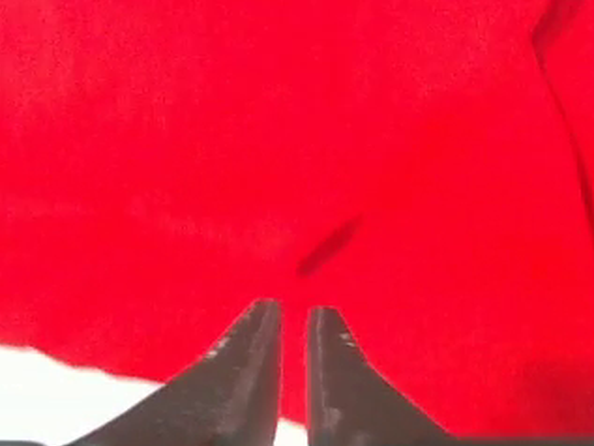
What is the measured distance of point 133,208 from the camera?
0.327 m

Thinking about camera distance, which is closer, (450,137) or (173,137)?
(450,137)

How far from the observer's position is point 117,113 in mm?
329

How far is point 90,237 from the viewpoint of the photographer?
34.4 centimetres

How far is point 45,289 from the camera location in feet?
1.184

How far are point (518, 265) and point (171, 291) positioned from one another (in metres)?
0.151

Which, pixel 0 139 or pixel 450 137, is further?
pixel 0 139

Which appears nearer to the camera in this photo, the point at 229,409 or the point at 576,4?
the point at 229,409

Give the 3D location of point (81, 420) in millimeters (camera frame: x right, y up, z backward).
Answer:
(-104, -95, -354)

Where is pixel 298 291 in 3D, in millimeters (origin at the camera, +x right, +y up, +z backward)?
(1, -27, -289)

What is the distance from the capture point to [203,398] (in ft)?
0.310

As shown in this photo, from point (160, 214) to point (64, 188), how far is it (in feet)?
0.198

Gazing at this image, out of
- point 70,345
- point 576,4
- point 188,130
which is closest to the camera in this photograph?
point 576,4

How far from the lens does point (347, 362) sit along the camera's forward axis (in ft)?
0.359

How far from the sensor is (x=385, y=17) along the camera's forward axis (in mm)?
259

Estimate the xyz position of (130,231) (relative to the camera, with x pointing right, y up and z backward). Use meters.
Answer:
(-0.074, -0.004, -0.329)

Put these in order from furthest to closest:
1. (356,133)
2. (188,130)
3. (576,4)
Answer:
(188,130)
(356,133)
(576,4)

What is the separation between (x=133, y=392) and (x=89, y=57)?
0.503 feet

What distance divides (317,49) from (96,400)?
195 millimetres

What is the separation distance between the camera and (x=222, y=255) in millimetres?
302

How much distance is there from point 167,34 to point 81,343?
14.9cm

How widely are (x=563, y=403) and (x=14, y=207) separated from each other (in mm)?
274

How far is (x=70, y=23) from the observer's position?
1.118 ft
